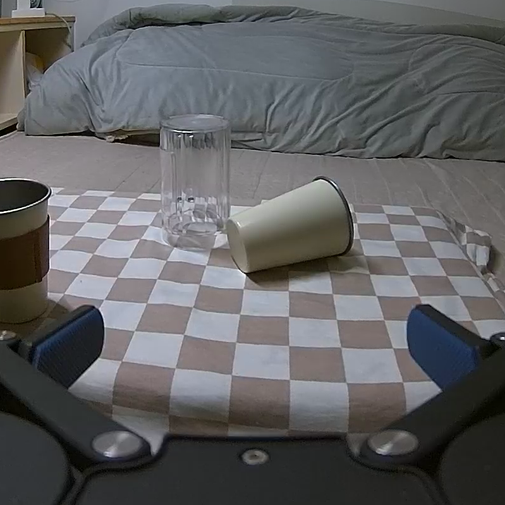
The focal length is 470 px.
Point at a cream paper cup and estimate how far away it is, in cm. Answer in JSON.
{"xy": [306, 222], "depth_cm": 43.7}
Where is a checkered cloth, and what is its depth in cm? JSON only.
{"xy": [208, 348], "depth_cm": 33.8}
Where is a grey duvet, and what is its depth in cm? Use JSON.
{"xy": [296, 79], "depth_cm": 118.9}
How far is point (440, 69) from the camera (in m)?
1.24
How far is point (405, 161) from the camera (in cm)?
111.3
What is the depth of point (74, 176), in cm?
90.4
